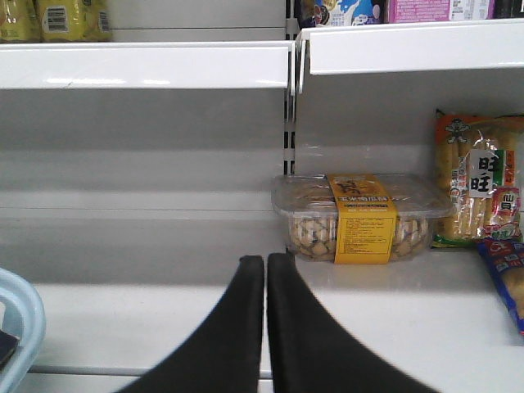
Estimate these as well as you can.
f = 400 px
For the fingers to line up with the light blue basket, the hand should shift twenty centimetres left.
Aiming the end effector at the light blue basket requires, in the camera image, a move down.
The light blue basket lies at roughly thirty-four centimetres from the camera.
